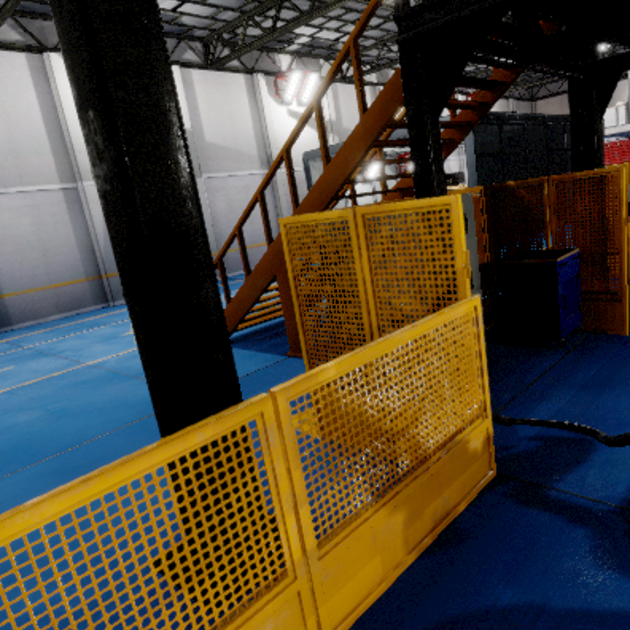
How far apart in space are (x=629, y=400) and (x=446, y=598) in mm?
3145

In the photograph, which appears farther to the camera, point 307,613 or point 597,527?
point 597,527

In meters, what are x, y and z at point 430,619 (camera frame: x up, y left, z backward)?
(-1.70, -0.65, -2.77)

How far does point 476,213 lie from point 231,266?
1523 cm

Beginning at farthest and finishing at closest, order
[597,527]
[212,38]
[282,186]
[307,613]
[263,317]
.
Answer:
[282,186]
[212,38]
[263,317]
[597,527]
[307,613]

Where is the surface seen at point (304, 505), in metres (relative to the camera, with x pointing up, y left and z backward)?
(-0.96, 0.04, -2.57)

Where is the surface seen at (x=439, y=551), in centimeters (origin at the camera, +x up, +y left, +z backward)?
(-156, -84, -328)

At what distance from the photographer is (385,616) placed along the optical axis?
2859mm

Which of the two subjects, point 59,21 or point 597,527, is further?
point 597,527

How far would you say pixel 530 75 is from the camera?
32811 millimetres

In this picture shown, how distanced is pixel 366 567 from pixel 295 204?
554cm

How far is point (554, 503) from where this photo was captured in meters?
3.50

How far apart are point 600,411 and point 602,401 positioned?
0.23m

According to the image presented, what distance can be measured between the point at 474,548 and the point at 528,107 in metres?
44.1

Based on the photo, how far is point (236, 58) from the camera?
1939 centimetres

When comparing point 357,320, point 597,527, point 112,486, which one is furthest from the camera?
point 357,320

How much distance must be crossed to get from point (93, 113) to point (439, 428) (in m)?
2.85

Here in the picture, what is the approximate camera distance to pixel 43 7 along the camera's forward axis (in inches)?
640

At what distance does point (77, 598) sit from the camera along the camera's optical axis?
3.58 metres

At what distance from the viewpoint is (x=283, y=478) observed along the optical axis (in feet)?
8.11

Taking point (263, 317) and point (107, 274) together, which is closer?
point (263, 317)

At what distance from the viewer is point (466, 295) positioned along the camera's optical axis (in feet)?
12.0

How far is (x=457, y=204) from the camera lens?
11.5 ft
